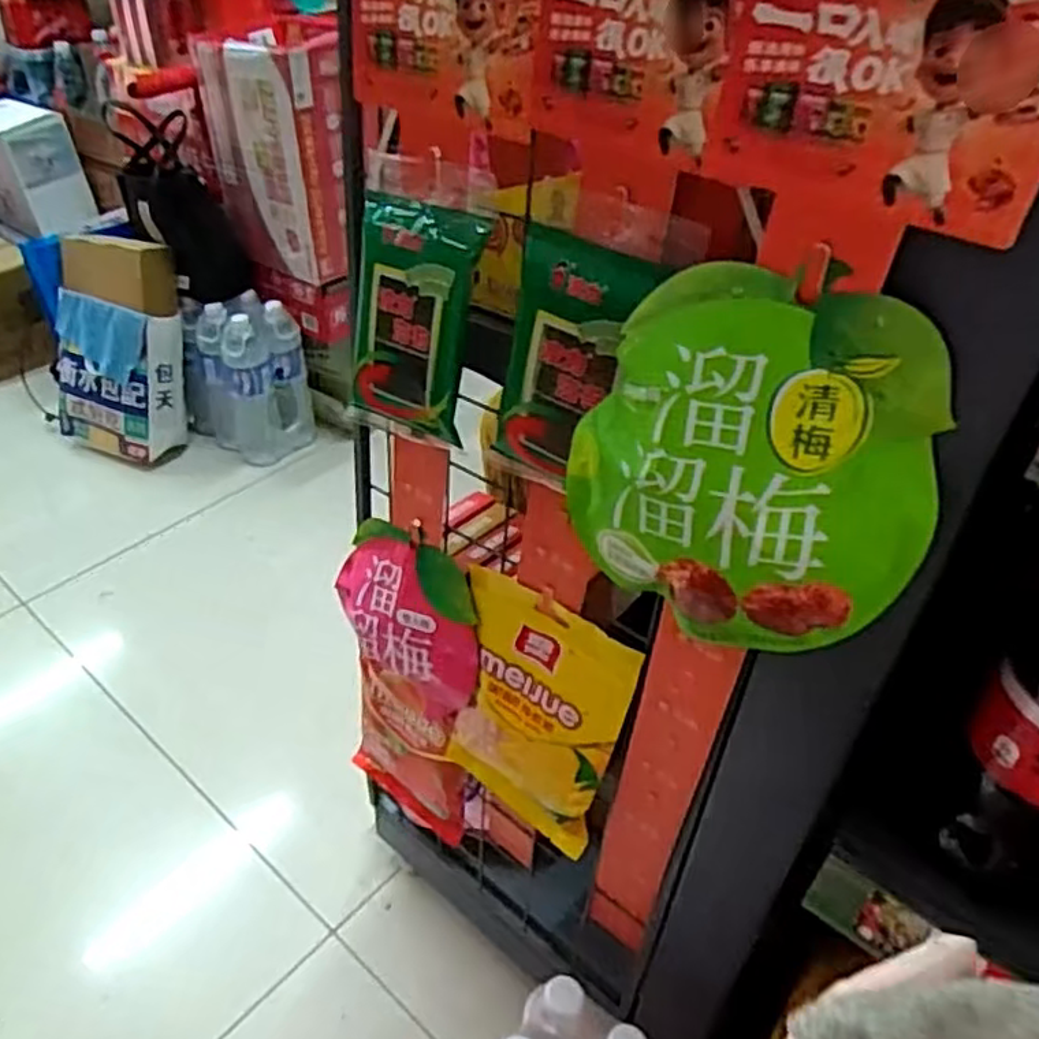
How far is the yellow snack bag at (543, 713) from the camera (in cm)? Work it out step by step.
Edge pixels: (469, 567), (576, 859)
Actual size ≈ 23.1 cm
Size in pixels = √((576 − 469)² + (859 − 567)²) = 311 px
Focal length ≈ 840 px
Distance = focal length × actual size ÷ size in pixels = 840 × 23.1 ÷ 311 = 62.4 cm
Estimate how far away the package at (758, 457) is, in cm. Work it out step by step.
Edge pixels: (576, 428), (953, 428)
Actual size ≈ 17.2 cm
Size in pixels = 953 − 576 = 377 px
Distance = focal length × actual size ÷ size in pixels = 840 × 17.2 ÷ 377 = 38.3 cm
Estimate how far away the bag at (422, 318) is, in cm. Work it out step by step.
Edge pixels: (432, 204), (398, 426)
Actual size ≈ 13.5 cm
Size in pixels = √((432 − 398)² + (426 − 204)²) = 225 px
Distance = focal length × actual size ÷ size in pixels = 840 × 13.5 ÷ 225 = 50.4 cm
